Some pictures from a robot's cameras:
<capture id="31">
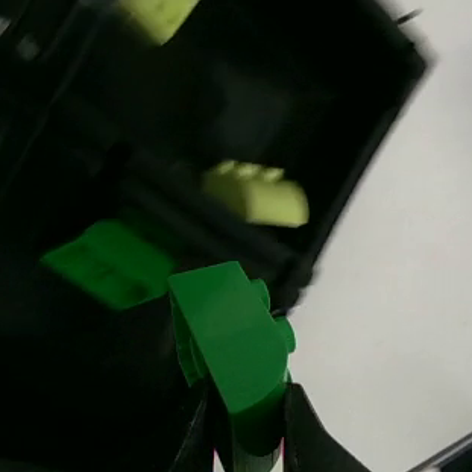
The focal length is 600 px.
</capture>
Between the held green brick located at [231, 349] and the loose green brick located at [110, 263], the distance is 14.5 cm.
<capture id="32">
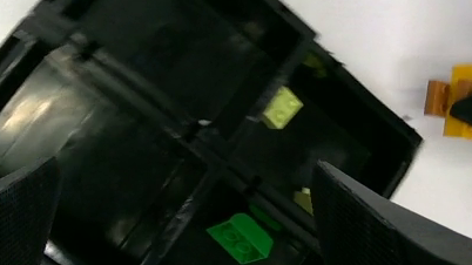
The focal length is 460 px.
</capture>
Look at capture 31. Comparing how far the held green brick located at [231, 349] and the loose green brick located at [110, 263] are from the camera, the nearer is the held green brick.
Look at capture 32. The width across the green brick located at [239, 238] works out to 4.8 cm.
